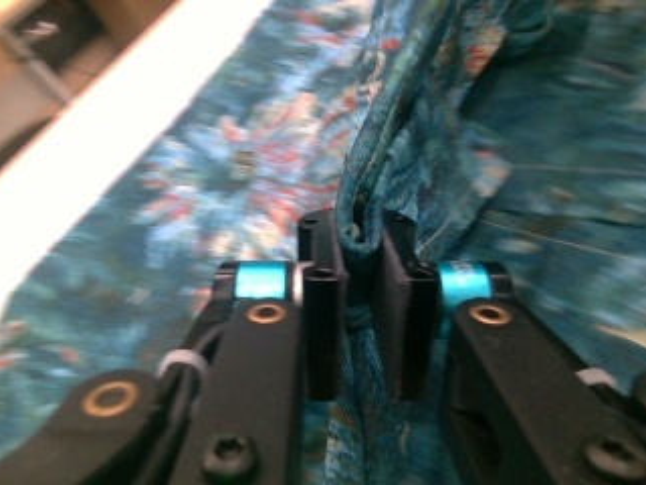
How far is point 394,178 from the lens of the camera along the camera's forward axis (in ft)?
0.396

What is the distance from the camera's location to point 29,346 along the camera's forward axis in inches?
7.66

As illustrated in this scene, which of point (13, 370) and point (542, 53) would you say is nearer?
point (13, 370)

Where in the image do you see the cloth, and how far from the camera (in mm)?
[592, 152], 166 mm

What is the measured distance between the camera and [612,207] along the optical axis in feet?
0.492

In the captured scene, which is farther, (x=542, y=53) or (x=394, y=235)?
(x=542, y=53)

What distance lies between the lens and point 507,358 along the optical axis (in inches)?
2.43

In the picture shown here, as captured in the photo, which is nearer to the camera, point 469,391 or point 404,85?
point 469,391

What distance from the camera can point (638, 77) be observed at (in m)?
0.181

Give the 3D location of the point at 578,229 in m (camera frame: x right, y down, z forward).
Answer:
(0.086, -0.004, 0.149)

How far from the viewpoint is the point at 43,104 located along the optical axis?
1656mm

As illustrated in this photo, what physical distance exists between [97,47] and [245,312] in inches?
112.22

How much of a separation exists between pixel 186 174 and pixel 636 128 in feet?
0.675

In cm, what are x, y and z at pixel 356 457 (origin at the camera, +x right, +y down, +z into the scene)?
(0.8, 5.2, 10.7)

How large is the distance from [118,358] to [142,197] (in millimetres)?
91

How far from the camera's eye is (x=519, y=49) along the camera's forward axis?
21.6 centimetres

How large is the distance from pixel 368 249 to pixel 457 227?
0.234ft

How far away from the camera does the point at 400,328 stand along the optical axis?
0.277 ft
